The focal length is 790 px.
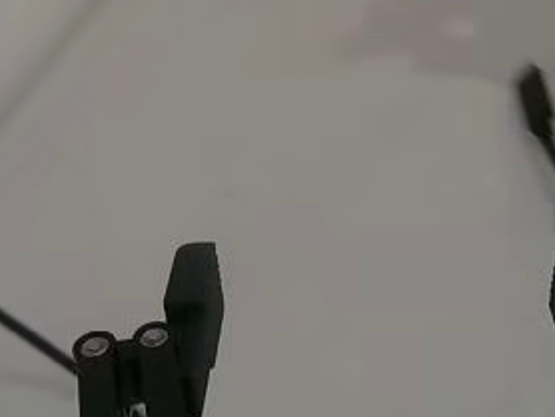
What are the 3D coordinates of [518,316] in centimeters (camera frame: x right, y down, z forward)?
(7.7, 3.5, 24.8)

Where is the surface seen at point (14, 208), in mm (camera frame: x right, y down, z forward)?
(-114, 0, 359)

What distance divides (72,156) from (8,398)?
119 mm

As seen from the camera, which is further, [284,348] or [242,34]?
[242,34]

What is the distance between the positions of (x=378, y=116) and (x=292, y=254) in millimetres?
73

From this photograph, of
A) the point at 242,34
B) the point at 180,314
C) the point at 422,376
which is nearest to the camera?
the point at 180,314

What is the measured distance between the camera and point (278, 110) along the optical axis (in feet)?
1.13

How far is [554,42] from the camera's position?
12.65 inches

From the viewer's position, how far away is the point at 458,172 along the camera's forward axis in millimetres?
293

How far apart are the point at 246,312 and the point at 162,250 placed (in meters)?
0.05

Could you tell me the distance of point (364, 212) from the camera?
29.4cm

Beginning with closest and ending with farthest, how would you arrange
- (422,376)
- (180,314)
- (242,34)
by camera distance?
1. (180,314)
2. (422,376)
3. (242,34)

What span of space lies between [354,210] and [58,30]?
0.23 m

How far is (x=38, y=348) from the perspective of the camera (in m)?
0.30

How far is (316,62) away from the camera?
0.36 m

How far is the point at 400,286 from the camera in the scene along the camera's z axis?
0.880ft

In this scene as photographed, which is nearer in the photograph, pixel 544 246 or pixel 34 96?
pixel 544 246

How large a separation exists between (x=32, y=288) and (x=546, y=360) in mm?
199

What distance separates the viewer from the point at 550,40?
323mm

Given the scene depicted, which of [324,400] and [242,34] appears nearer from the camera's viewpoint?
[324,400]

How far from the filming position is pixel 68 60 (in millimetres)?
421

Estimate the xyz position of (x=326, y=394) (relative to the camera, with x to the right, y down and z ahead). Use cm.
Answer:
(1.6, 5.9, 25.1)

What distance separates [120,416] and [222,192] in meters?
0.19
